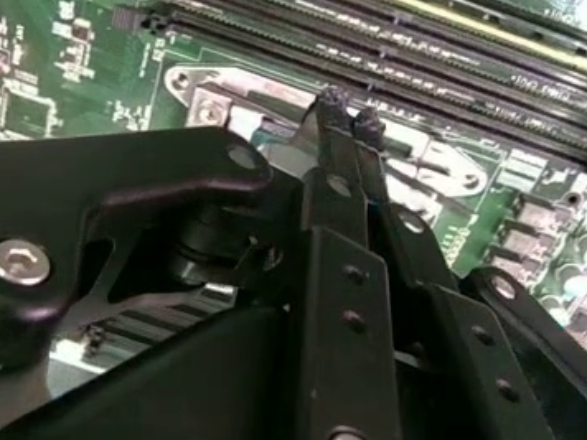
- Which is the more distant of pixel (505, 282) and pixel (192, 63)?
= pixel (192, 63)
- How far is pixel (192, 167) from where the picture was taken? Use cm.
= 10.2
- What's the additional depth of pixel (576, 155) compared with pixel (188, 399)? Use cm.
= 12.0
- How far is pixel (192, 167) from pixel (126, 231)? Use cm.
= 1.5
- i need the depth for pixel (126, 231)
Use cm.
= 9.4
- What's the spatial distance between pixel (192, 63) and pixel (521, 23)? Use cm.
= 9.4
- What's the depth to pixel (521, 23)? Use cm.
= 17.6
